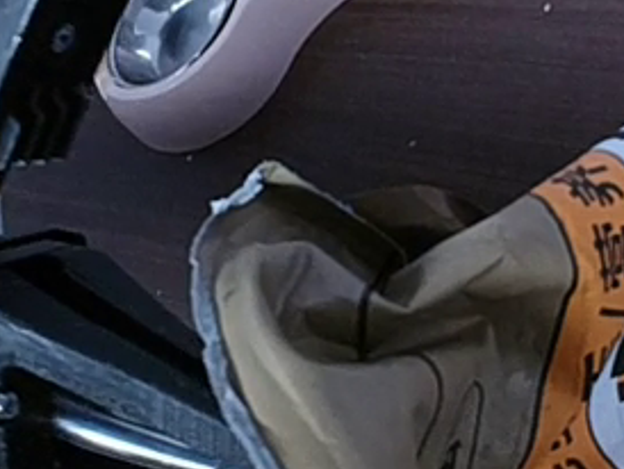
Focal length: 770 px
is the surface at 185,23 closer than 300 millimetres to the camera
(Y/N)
N.

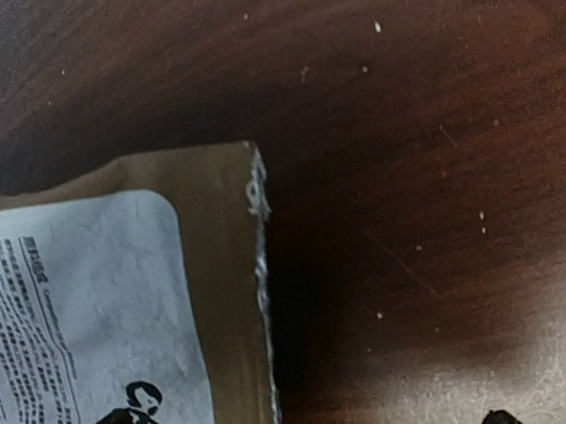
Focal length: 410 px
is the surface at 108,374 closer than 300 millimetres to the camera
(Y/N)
Y.

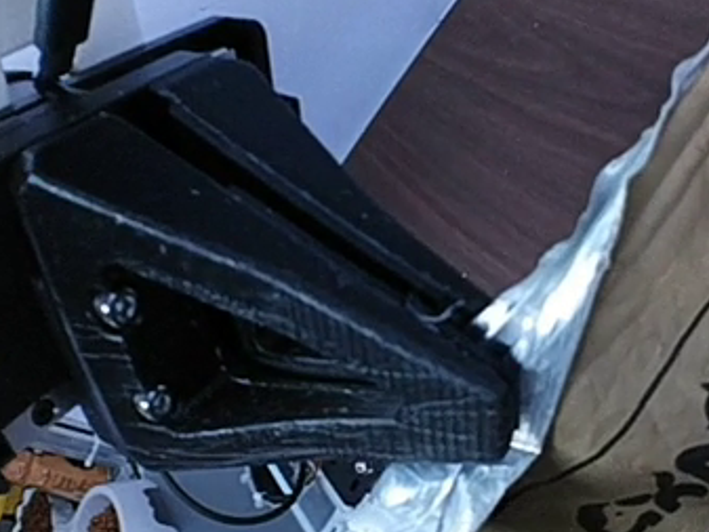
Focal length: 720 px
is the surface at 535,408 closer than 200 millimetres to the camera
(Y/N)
Y.

